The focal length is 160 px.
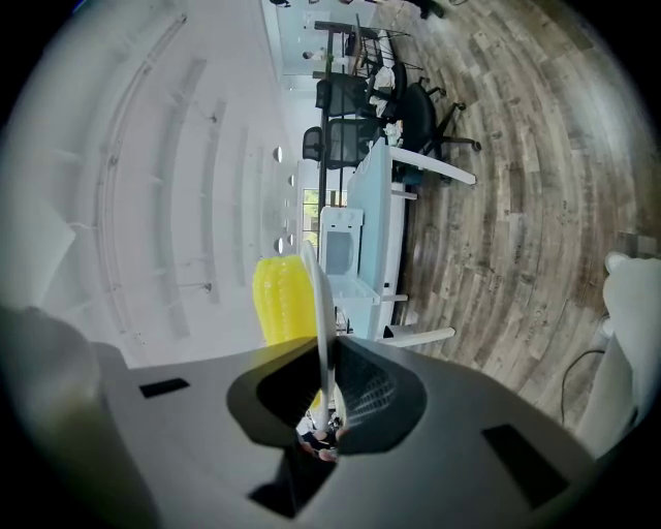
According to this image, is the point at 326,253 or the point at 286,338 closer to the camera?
the point at 286,338

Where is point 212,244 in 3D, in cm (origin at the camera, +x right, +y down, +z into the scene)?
(-300.4, -43.2, 339.0)

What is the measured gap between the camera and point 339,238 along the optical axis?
3.459 ft

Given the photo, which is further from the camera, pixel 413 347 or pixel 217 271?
pixel 217 271

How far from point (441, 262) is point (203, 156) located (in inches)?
193.00

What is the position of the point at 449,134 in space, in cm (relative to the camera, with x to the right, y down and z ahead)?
(96.9, -103.6, 88.2)

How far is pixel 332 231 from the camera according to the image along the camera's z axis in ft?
3.413

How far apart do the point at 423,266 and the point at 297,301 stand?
63.17 inches

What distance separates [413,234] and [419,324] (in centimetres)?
95.9

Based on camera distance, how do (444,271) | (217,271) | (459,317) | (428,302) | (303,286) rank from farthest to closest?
1. (217,271)
2. (428,302)
3. (444,271)
4. (459,317)
5. (303,286)

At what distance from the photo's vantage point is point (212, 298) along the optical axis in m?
3.437

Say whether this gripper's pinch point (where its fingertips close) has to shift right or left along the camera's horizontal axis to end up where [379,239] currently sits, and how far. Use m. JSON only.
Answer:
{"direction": "right", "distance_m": 0.242}

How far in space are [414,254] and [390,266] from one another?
1.281ft

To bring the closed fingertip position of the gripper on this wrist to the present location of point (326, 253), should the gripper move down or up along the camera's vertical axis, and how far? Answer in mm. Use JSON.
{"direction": "up", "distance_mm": 104}

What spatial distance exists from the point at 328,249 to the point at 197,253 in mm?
3651

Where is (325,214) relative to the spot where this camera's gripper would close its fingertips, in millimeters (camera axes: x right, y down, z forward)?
(-24, -327, 780)

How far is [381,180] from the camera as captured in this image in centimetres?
68.9

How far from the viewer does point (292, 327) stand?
103mm

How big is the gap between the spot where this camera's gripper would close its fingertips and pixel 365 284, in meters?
0.782

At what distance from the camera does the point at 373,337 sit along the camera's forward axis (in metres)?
0.857

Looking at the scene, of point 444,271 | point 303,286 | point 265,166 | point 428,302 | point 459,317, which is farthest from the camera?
point 265,166

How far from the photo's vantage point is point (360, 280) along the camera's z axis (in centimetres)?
93.8

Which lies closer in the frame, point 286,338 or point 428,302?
point 286,338

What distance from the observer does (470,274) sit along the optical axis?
878 mm

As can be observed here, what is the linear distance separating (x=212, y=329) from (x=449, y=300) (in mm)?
4401

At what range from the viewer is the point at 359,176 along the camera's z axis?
1.006 m

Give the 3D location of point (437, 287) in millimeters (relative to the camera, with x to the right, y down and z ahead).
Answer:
(926, 230, 1207)
